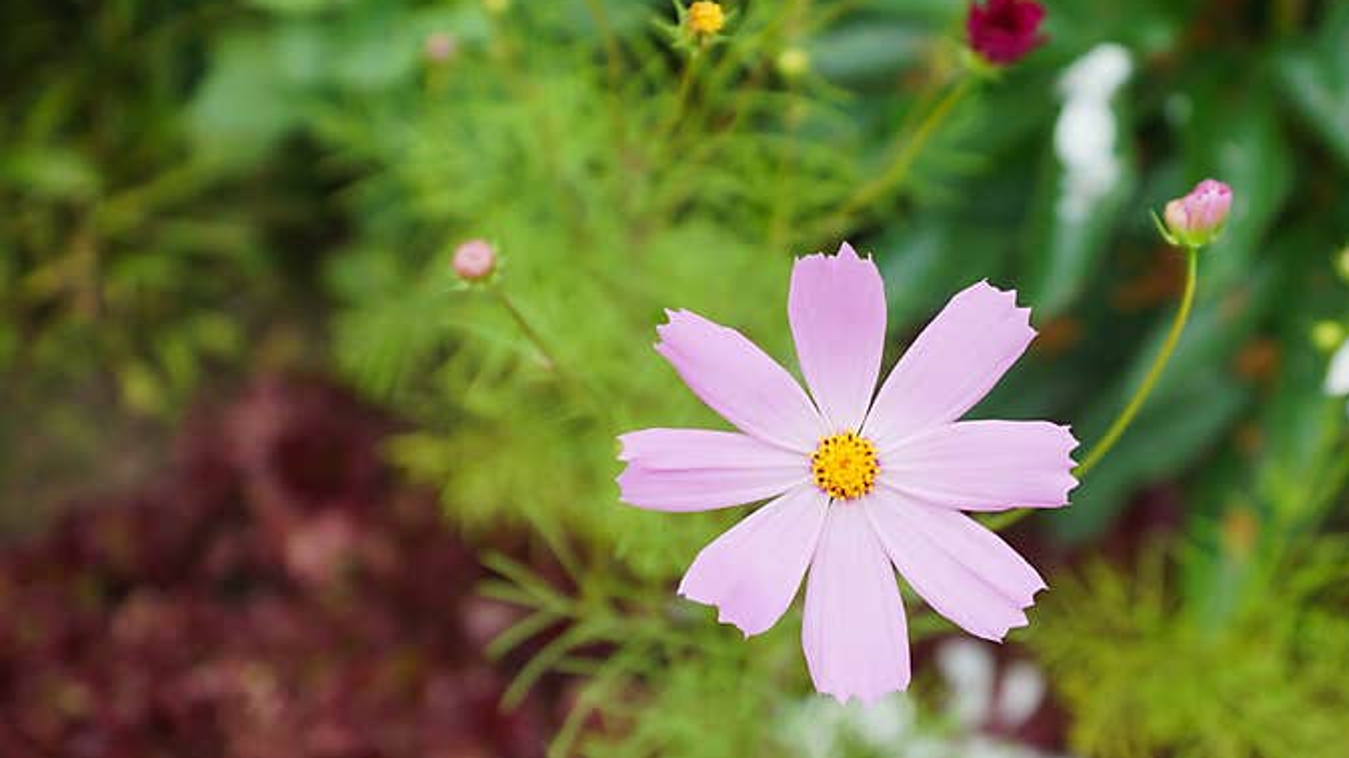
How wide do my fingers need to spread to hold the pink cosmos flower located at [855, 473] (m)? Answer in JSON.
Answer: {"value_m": 0.076}
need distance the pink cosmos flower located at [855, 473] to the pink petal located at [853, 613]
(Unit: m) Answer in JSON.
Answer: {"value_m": 0.027}
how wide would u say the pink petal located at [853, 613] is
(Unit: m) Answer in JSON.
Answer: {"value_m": 0.017}
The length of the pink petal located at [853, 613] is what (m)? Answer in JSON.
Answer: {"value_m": 0.034}
